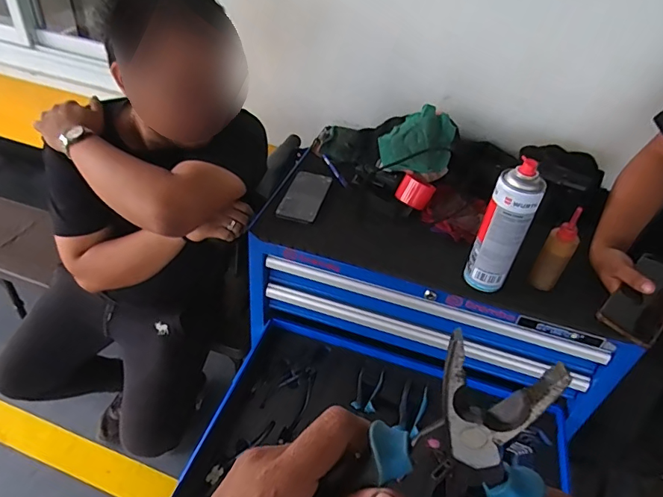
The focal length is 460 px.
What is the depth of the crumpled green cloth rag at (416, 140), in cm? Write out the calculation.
Edges: (377, 139), (455, 139)
Real size across the line of sight ≈ 16.3 cm
Apparent size = 455 − 377 = 78 px
Depth = focal length × real size / apparent size = 460 × 16.3 / 78 = 96.1 cm
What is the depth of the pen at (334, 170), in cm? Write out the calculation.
Edges: (322, 154), (346, 187)
Real size across the line of sight ≈ 8.8 cm
Apparent size = √((346 − 322)² + (187 − 154)²) = 41 px
Depth = focal length × real size / apparent size = 460 × 8.8 / 41 = 98.7 cm
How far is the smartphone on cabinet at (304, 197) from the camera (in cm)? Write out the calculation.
Edges: (313, 173), (291, 220)
Real size across the line of sight ≈ 10.5 cm
Apparent size = √((313 − 291)² + (220 − 173)²) = 52 px
Depth = focal length × real size / apparent size = 460 × 10.5 / 52 = 92.9 cm
